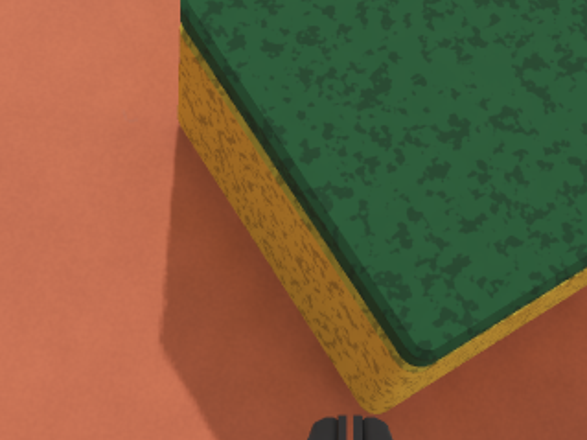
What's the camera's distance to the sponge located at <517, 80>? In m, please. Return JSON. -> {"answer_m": 0.150}
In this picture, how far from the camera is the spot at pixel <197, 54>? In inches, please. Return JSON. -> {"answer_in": 6.1}
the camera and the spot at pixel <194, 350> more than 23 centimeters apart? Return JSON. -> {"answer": false}
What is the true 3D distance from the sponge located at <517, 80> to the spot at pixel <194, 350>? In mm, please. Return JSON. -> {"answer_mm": 66}
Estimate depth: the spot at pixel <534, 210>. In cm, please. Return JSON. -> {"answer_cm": 14.3}
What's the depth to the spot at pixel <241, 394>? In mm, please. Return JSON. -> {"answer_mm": 168}
